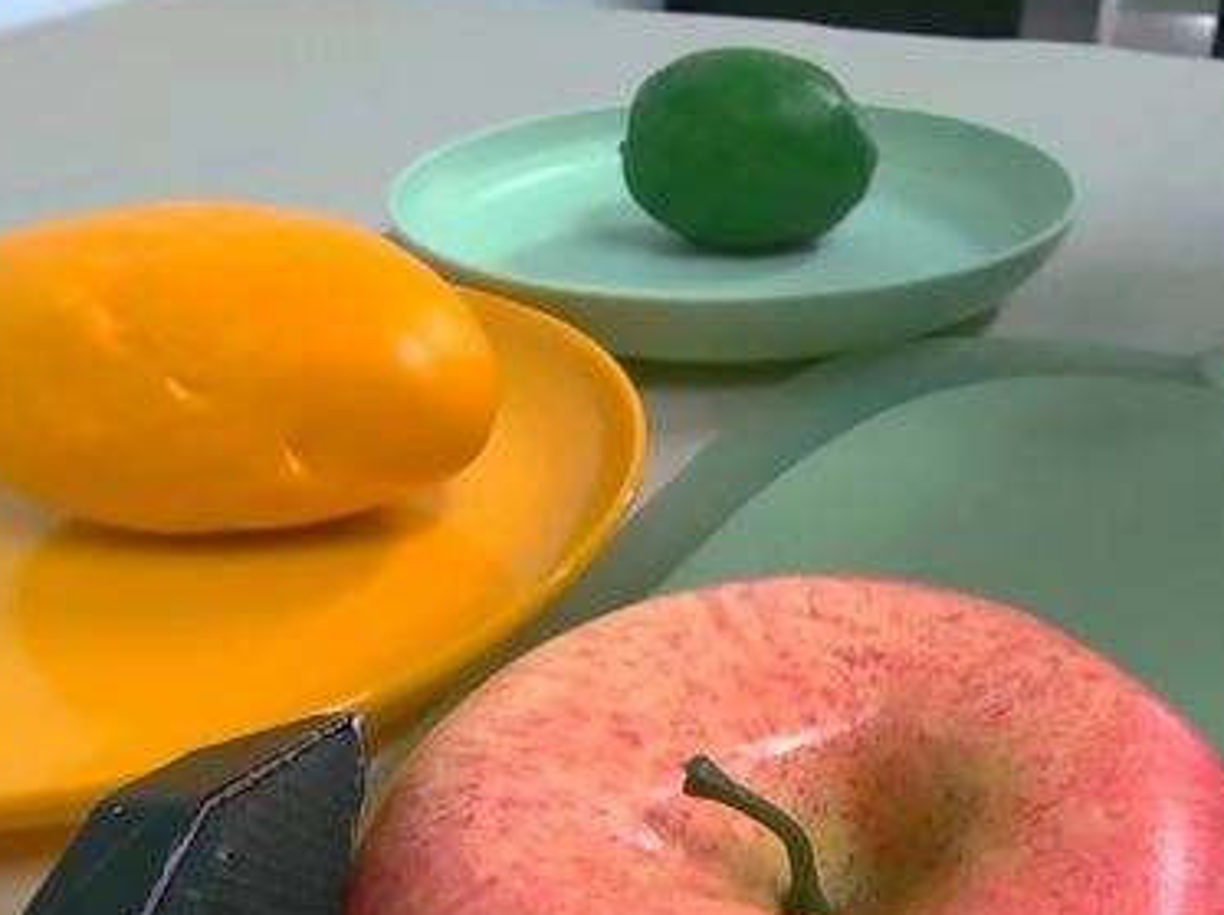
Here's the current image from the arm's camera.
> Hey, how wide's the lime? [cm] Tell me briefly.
The lime is roughly 6.8 cm across.
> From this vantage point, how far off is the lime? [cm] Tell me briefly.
Along the camera's viewing axis, the lime is 33.9 cm out.
